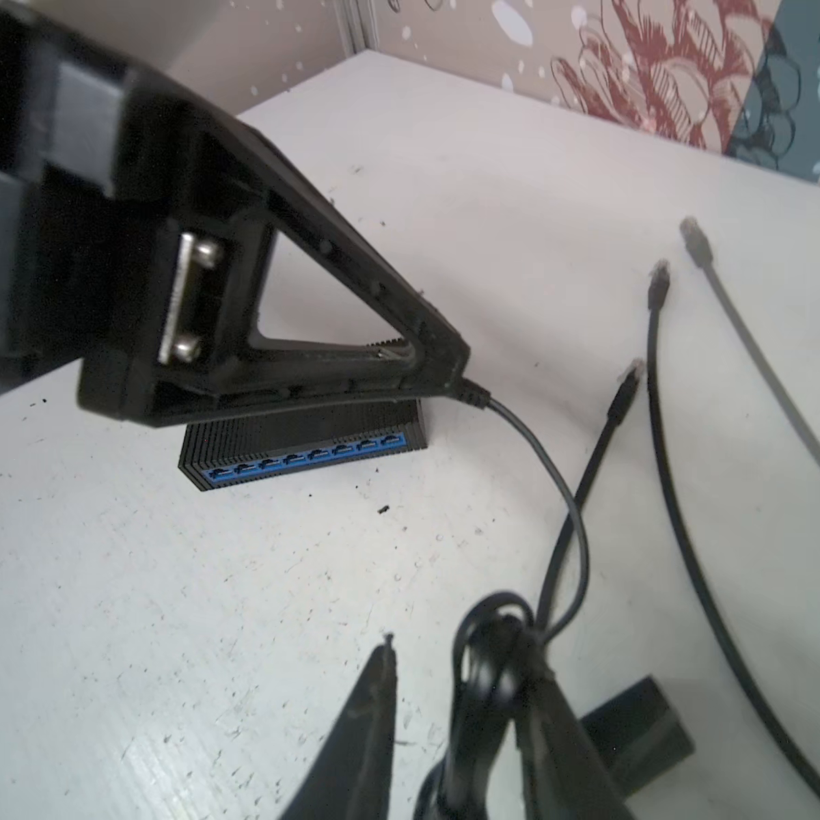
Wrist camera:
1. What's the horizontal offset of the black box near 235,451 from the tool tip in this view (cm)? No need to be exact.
My estimate is 12 cm to the left.
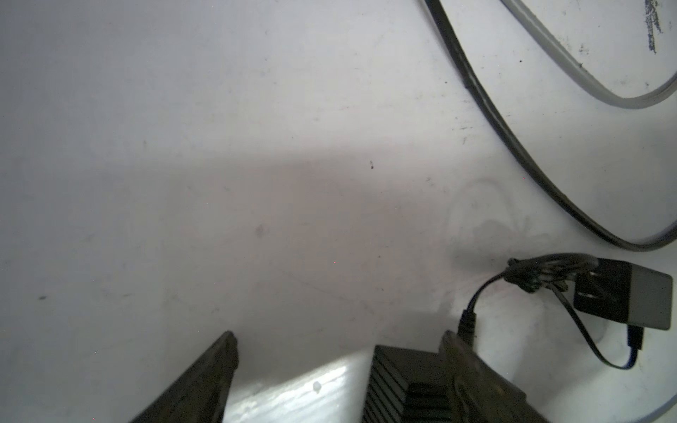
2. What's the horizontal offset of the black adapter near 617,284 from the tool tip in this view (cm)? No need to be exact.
My estimate is 17 cm to the right.
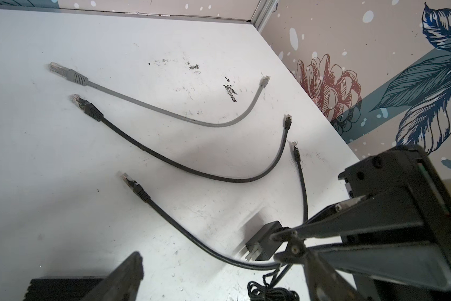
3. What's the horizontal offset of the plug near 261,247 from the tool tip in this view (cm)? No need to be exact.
My estimate is 5 cm to the right.
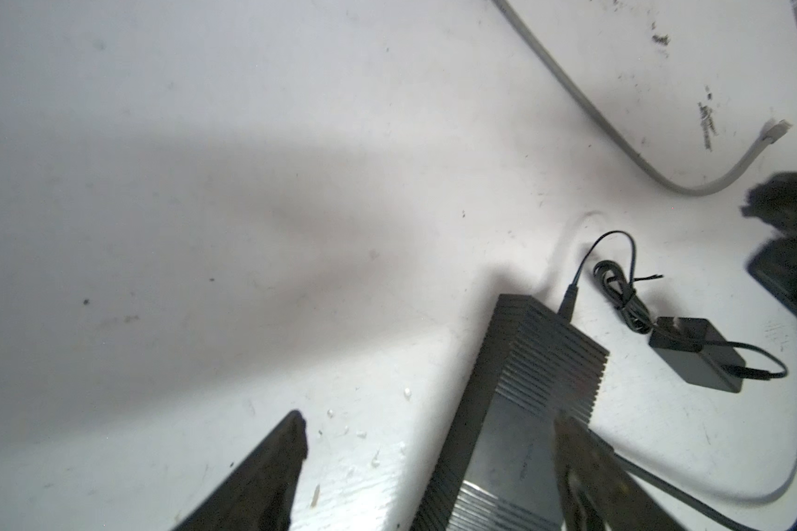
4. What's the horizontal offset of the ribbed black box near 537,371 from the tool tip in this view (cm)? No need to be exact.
My estimate is 6 cm to the right.
